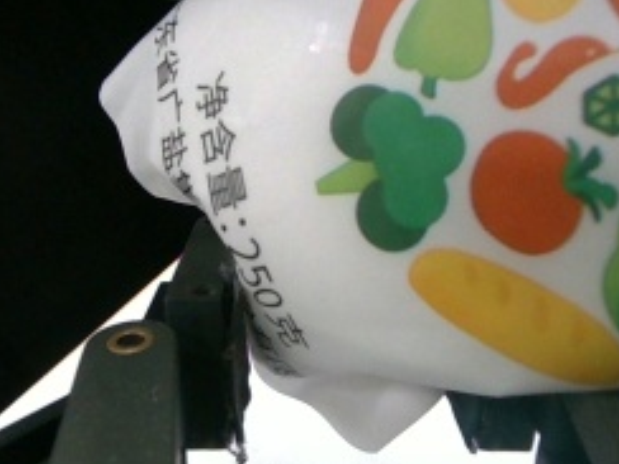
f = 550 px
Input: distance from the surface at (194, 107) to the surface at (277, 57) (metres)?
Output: Around 0.016 metres.
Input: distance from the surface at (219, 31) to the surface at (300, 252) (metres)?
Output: Around 0.031 metres.
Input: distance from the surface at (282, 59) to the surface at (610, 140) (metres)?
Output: Around 0.036 metres.
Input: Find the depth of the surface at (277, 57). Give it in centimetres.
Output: Around 6.6 centimetres.
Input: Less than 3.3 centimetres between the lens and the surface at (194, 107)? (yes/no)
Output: No.
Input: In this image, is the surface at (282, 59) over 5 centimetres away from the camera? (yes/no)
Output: Yes.
